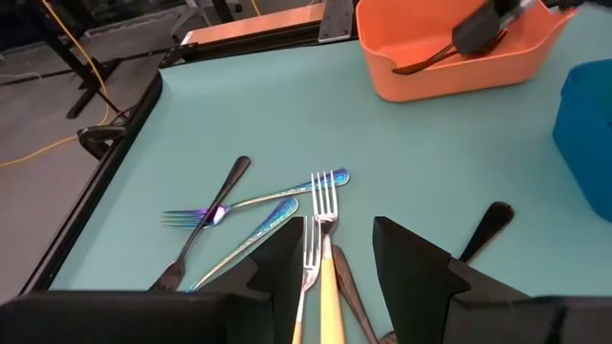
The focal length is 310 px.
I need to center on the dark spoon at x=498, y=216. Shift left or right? right
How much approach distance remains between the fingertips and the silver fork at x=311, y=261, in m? 0.14m
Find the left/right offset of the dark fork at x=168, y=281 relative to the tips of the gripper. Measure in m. 0.15m to the left
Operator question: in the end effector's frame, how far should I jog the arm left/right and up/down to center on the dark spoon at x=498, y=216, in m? 0.15m to the right, 0.07m down
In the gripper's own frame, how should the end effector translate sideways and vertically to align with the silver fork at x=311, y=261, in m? 0.01m to the left, 0.11m down
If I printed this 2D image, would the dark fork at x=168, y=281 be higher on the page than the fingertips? no
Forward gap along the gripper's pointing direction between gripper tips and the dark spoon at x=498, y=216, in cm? 14cm
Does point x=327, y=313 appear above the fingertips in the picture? no
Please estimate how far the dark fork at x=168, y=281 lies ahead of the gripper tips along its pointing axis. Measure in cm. 15cm
